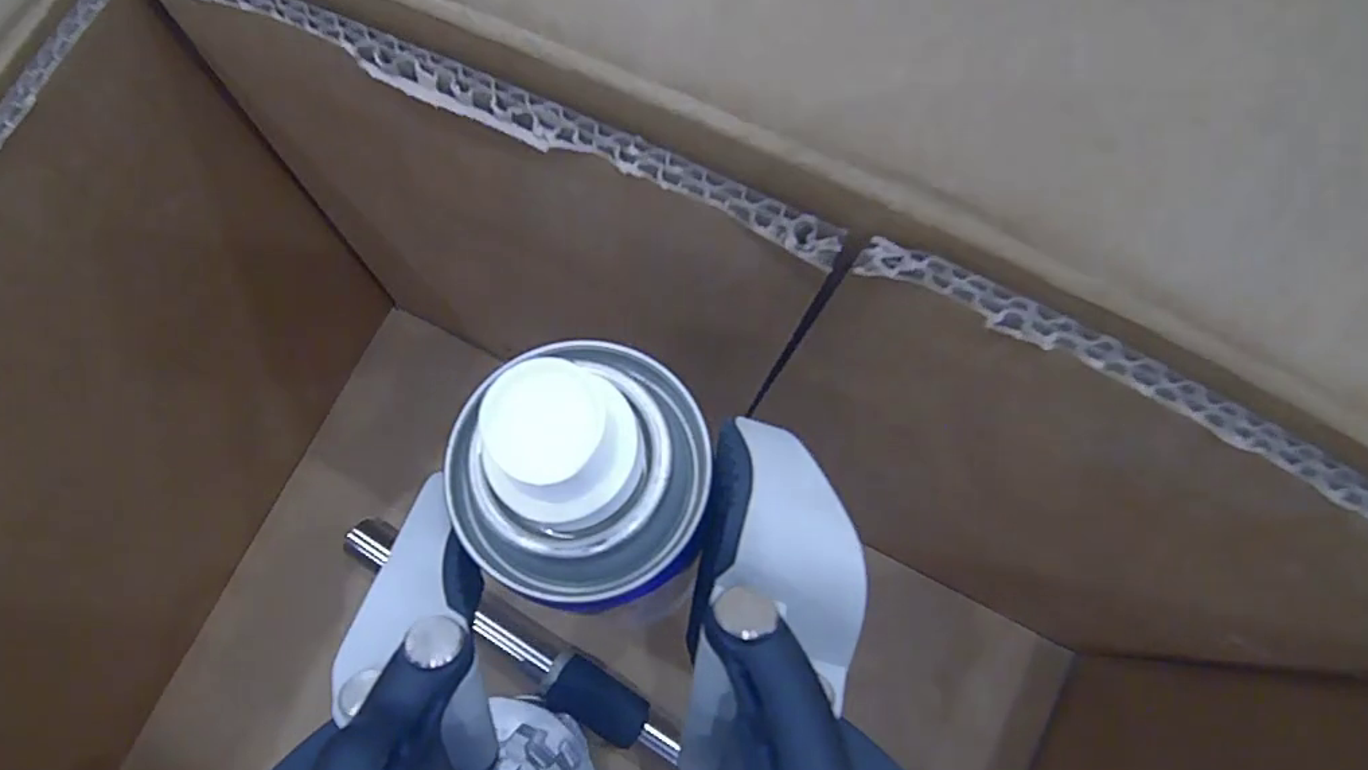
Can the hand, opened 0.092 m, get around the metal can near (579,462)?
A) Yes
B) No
A
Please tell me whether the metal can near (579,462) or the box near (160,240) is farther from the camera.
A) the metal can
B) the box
B
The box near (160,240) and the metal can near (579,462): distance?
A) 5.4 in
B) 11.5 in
A
